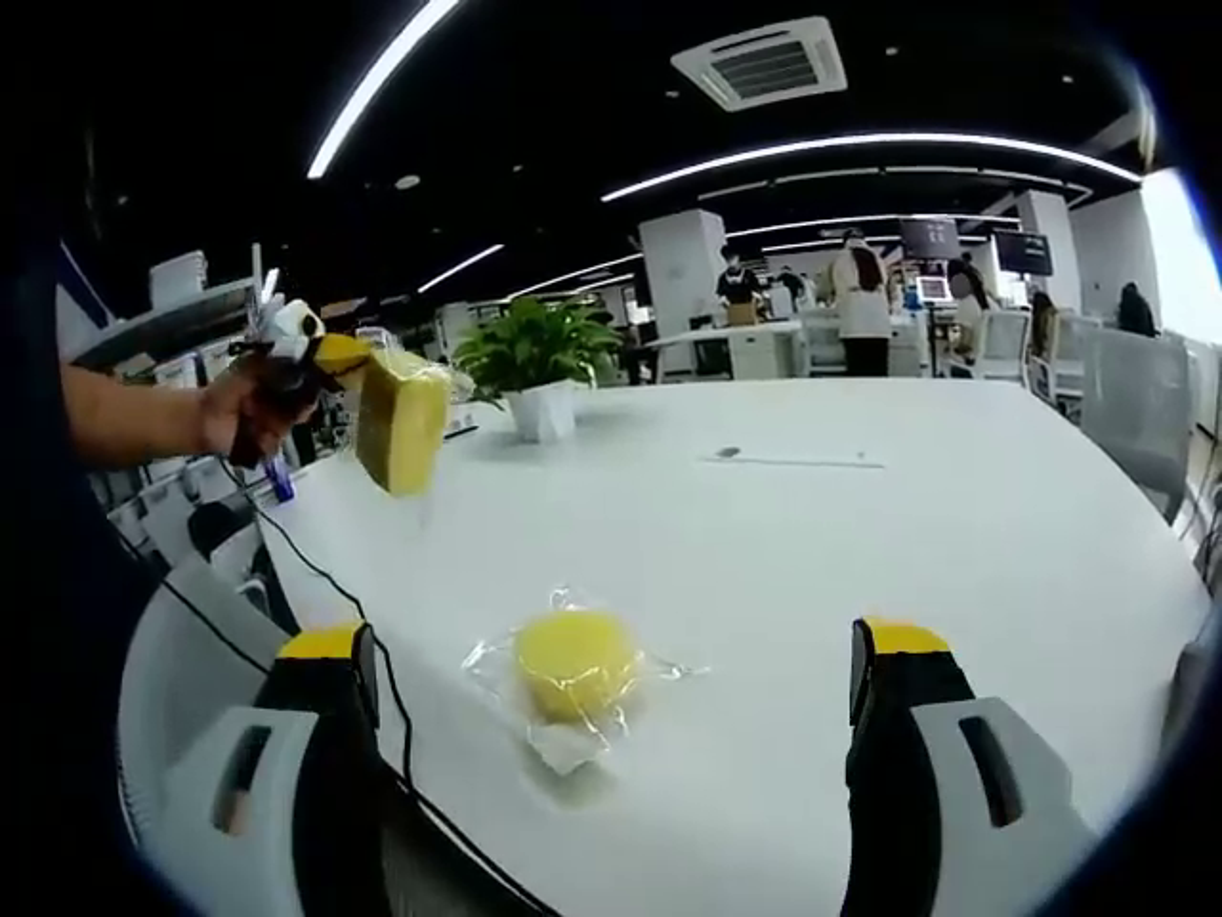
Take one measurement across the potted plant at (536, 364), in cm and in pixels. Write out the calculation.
Physical span: about 26.1 cm
Endpoints: (507, 398), (585, 309)
Span in the image = sqrt((585 - 507)^2 + (398 - 309)^2) = 118 px
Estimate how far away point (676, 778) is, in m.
0.166
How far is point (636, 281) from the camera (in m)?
5.749
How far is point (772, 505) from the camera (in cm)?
43.8
